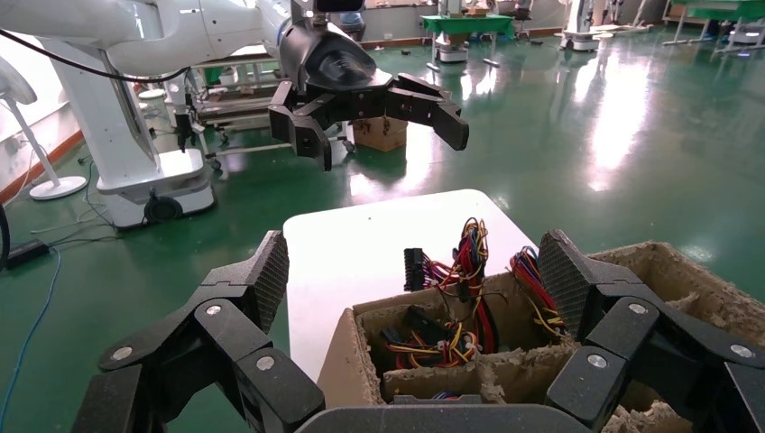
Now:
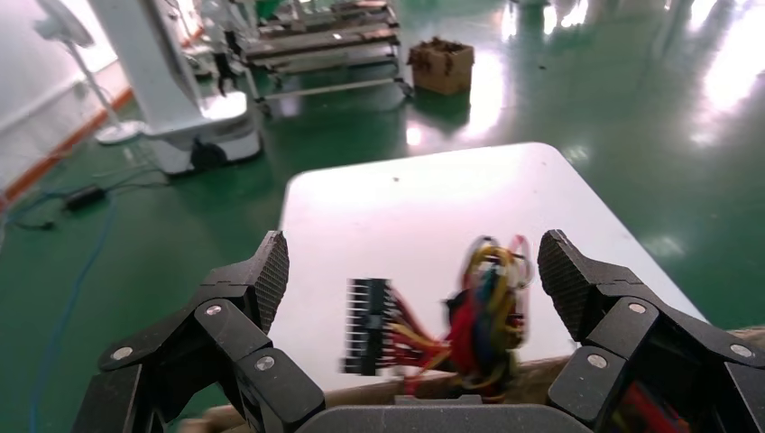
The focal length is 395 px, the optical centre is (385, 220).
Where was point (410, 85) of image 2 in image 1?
[352, 142]
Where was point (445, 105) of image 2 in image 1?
[384, 160]
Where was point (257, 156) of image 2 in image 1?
[211, 208]
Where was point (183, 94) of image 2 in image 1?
[142, 151]
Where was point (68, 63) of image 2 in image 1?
[5, 120]
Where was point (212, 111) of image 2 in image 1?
[166, 166]
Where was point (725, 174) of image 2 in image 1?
[609, 213]
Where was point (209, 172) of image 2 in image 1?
[163, 225]
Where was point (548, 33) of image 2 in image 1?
[465, 99]
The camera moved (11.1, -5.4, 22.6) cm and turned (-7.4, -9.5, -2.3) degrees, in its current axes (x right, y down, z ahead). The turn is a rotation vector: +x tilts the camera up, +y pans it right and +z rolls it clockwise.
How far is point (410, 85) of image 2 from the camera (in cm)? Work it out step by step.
Same point in image 1: (352, 142)
Lens distortion: small
Without the rotation = (352, 142) rotated by (7.4, 9.5, 2.3) degrees = (422, 87)
Disparity in x = 422 - 410 = 12 px
Pixels from centre = 422 - 385 = 37 px
Depth = (focal length · move right - pixels from centre · move ahead) / disparity = (395 · 11.1 - 37 · 22.6) / 12 = (4384.5 - 836.2) / 12 = 3548.3 / 12 = 295.7 cm
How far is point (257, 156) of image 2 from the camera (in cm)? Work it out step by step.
Same point in image 1: (211, 208)
Lens distortion: small
Without the rotation = (211, 208) rotated by (7.4, 9.5, 2.3) degrees = (284, 153)
Disparity in x = 284 - 257 = 27 px
Pixels from centre = 284 - 385 = -101 px
Depth = (focal length · move right - pixels from centre · move ahead) / disparity = (395 · 11.1 - (-101) · 22.6) / 27 = (4384.5 - (-2282.6)) / 27 = 6667.1 / 27 = 246.9 cm
